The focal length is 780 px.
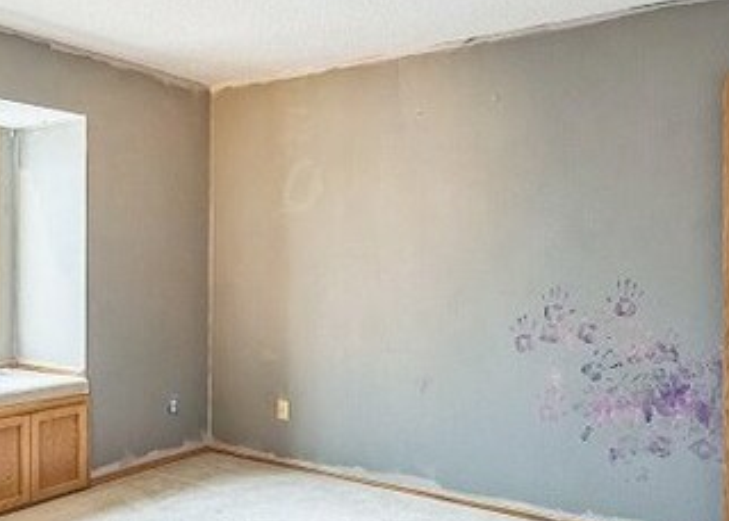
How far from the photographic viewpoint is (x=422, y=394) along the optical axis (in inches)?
164

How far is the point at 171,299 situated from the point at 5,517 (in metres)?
1.54

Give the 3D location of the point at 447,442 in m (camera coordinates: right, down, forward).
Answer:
(0.43, 0.95, 4.06)

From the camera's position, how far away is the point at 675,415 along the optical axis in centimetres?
343

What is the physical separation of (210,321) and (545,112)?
2.46 m

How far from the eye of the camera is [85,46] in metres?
4.07

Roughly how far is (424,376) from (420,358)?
10 centimetres

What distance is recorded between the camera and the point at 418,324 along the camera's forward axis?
4.16 metres

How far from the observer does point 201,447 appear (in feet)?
16.0

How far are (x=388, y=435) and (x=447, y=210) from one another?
1.28m

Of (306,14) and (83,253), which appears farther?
(83,253)

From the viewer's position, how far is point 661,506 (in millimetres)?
3465

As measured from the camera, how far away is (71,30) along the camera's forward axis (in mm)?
3789

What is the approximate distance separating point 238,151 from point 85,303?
135 cm

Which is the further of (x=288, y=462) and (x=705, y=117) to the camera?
(x=288, y=462)

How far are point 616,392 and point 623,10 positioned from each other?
1717mm

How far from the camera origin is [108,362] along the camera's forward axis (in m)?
4.28

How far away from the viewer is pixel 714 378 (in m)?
3.35

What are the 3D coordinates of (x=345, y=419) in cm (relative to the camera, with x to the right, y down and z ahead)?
(-11, 91, 442)

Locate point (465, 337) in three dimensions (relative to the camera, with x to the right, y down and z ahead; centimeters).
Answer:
(51, 40, 400)

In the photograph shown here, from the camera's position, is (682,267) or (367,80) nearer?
(682,267)
